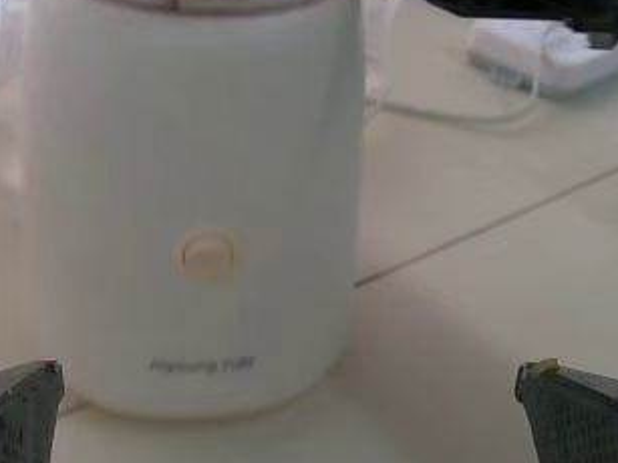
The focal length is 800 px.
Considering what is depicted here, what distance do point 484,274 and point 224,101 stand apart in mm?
209

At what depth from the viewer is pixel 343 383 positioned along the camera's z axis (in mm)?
322

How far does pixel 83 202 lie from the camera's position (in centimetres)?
24.7

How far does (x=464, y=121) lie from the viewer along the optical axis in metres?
0.54

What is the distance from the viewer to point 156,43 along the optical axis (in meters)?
0.22

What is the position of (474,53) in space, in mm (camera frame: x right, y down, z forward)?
(114, -125, 597)

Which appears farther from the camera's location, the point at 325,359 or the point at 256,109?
the point at 325,359

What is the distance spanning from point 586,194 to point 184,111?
1.033 ft

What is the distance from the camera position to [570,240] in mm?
437

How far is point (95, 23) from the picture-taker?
0.743 ft

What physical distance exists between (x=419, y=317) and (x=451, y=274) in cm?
4.0

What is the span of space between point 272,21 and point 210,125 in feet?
0.11

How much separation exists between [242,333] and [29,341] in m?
0.11

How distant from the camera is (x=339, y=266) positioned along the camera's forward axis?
0.938 ft

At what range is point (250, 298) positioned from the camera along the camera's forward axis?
26.3cm

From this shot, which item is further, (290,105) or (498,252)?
(498,252)

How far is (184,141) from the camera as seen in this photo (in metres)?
0.23

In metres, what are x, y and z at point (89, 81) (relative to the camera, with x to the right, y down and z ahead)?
(-0.064, -0.044, 0.232)

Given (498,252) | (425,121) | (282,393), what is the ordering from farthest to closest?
(425,121), (498,252), (282,393)

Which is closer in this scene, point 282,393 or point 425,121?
point 282,393

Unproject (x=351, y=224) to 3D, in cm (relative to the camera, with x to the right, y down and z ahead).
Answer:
(1.4, -0.2, 28.7)

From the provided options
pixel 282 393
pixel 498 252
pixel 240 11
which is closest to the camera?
pixel 240 11

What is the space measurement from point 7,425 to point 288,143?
0.585 feet
